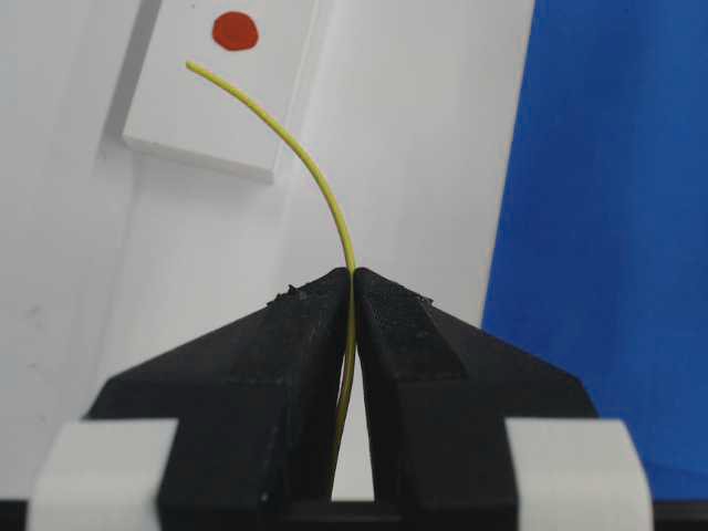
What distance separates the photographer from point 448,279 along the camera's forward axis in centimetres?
26.8

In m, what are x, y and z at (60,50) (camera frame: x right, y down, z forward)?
(-0.108, -0.081, 0.270)

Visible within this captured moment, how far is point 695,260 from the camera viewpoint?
28.5cm

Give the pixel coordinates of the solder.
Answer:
(313,166)

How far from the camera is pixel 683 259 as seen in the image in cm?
28.5

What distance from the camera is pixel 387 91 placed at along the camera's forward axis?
0.919ft

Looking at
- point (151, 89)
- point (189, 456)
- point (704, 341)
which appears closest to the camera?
point (189, 456)

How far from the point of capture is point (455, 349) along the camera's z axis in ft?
0.30

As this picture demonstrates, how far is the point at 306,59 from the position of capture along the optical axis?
268mm

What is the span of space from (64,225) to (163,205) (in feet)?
0.12

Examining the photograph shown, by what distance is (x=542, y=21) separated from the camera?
0.977 ft

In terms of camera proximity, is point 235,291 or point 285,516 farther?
point 235,291

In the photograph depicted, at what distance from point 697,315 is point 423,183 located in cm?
12.3

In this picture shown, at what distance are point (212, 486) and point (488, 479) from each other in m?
0.03

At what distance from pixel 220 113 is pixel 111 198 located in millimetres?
52

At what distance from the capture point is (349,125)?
0.905 ft

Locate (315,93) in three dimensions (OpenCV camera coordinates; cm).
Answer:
(-1.0, -6.6, 27.7)

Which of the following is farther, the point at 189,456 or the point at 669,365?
the point at 669,365
